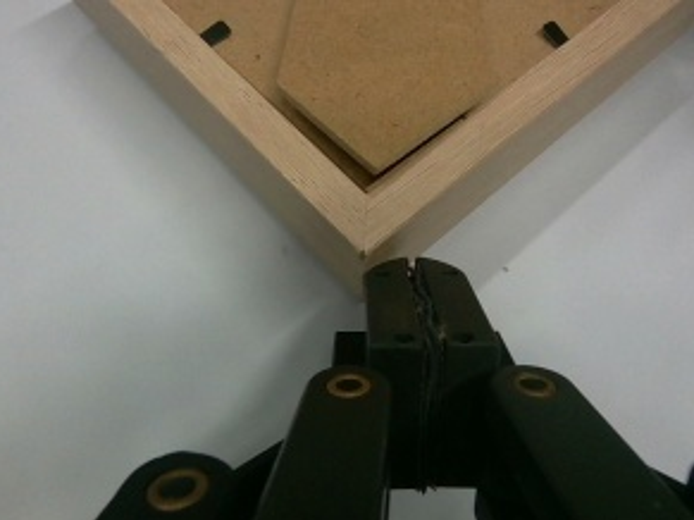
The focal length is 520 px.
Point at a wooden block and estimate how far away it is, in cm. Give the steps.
Pixel: (385, 72)
Edge pixels: (280, 87), (492, 87)
Size in the image = 492 - 280 = 212 px
Real size ≈ 5.1 cm
Depth = focal length · real size / size in the image = 520 · 5.1 / 212 = 12.5 cm
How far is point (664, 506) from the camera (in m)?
0.049
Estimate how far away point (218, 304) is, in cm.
11.9
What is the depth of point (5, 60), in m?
0.147
